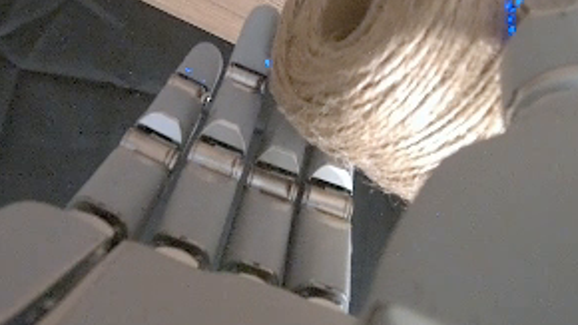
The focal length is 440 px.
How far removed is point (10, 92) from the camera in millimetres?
411

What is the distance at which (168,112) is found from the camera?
0.422 ft

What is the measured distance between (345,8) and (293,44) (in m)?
0.02

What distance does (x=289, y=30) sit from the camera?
123 millimetres

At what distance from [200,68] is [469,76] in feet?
0.27

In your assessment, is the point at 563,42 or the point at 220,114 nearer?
the point at 563,42

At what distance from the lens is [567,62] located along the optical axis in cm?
7.8

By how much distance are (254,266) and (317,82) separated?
45 mm

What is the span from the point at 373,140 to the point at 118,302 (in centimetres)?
7.0

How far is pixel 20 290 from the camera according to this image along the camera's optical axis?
63 millimetres

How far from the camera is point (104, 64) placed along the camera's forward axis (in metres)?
0.44

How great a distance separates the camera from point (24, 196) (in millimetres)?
405

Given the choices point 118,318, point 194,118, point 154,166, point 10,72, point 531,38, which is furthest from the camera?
point 10,72

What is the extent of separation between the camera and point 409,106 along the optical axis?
0.337 feet

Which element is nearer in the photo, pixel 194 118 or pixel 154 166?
pixel 154 166

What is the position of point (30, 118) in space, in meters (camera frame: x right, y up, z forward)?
(-0.246, 0.038, 0.415)

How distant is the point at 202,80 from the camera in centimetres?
14.0

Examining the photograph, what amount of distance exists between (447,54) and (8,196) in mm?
425

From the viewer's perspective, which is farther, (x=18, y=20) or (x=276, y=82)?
(x=18, y=20)

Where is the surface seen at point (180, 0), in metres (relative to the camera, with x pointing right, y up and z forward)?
(-0.110, 0.150, 0.446)

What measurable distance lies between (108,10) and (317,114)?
40.7 cm

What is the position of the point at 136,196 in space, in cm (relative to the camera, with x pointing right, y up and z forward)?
(-3.6, -0.7, 10.3)

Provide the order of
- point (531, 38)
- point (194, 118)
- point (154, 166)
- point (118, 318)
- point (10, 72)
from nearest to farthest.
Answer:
point (118, 318) < point (531, 38) < point (154, 166) < point (194, 118) < point (10, 72)
